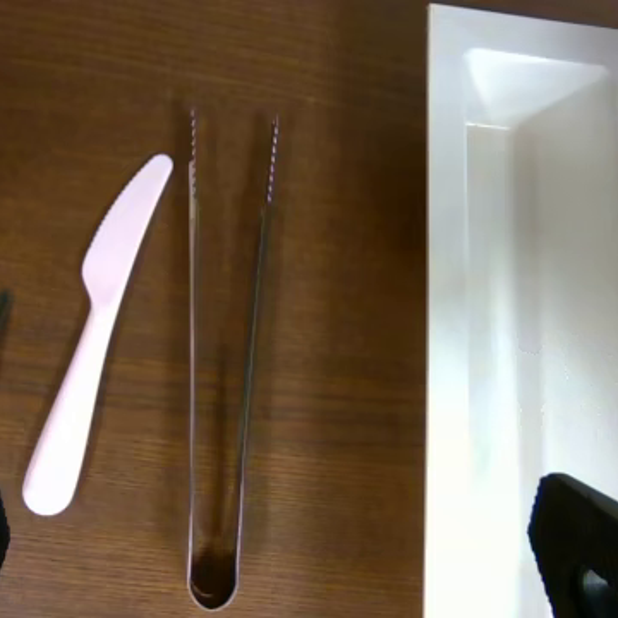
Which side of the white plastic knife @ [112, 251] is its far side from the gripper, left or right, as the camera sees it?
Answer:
Left
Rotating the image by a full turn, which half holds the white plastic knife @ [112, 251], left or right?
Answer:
Left
